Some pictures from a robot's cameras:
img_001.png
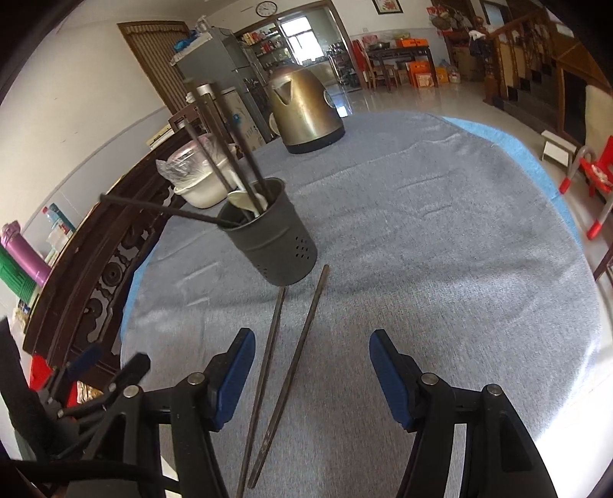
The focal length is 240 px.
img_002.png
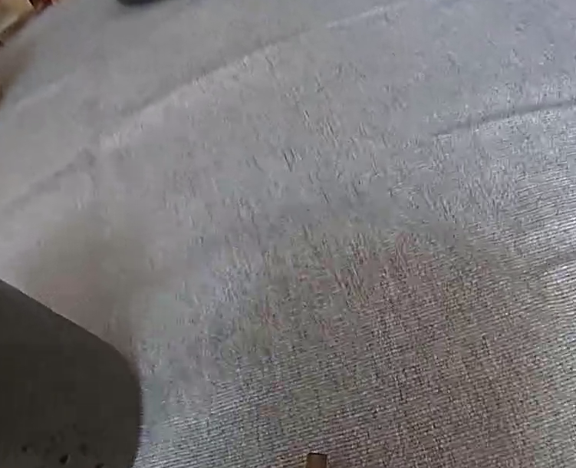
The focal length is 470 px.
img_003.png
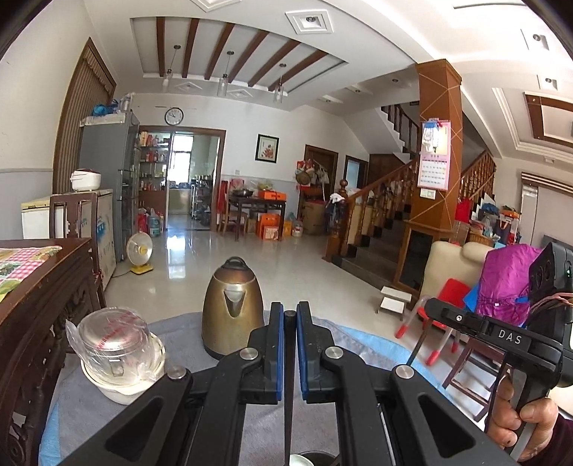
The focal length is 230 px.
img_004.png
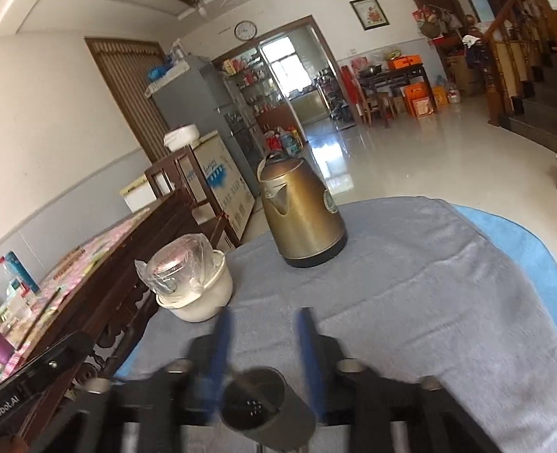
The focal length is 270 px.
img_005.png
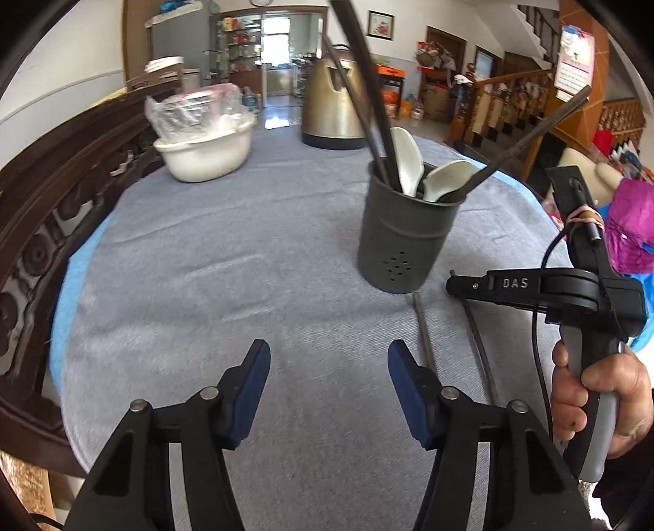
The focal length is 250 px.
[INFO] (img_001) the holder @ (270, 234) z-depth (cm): 22
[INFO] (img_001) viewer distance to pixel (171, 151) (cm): 62
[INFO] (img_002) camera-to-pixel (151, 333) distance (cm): 16
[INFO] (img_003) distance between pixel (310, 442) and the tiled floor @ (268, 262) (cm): 273
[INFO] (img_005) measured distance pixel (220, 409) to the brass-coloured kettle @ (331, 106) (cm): 50
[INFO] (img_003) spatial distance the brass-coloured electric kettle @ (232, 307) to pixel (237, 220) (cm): 384
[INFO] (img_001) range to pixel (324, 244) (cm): 29
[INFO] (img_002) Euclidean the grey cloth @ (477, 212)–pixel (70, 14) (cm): 45
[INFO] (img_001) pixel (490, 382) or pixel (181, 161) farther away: pixel (181, 161)
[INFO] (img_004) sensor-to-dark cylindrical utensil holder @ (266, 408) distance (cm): 22
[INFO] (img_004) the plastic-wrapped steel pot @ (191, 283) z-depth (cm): 48
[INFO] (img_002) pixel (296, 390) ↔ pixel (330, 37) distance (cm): 18
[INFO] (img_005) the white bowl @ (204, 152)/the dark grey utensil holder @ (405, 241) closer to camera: dark grey utensil holder
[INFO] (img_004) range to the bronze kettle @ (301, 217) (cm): 50
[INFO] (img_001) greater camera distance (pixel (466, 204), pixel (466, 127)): pixel (466, 127)
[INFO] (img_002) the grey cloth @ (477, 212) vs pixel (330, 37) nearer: grey cloth @ (477, 212)
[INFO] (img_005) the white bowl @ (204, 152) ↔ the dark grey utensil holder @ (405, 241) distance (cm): 32
